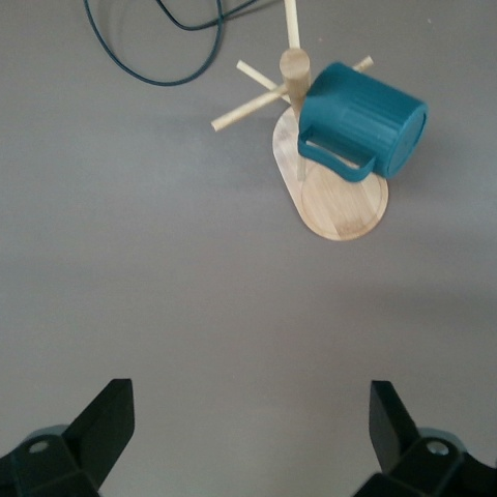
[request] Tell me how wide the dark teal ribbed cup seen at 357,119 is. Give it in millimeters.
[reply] 114 millimeters
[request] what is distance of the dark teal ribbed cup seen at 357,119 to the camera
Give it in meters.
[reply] 0.352 meters
